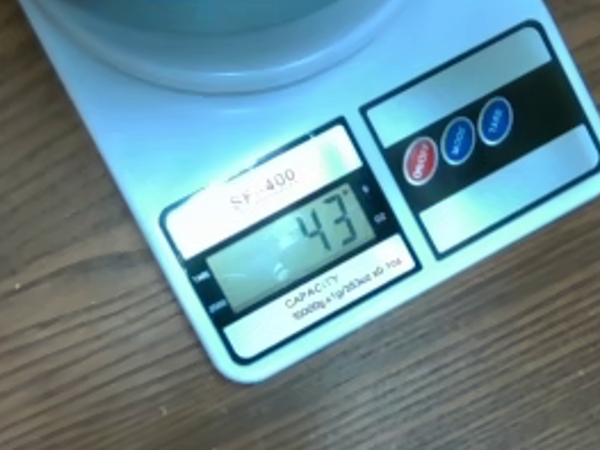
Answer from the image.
<question>the depth at the surface at (174, 167)? Reply in plain English.</question>
<answer>The depth is 9.2 in.</answer>
<question>What's the distance from my viewpoint to the surface at (519, 181)? Reply in plain English.</question>
<answer>Looks like 9.7 in.</answer>
<question>Looking at this photo, what's the depth of the surface at (582, 199)? Reply in plain English.</question>
<answer>Maybe 9.7 in.</answer>
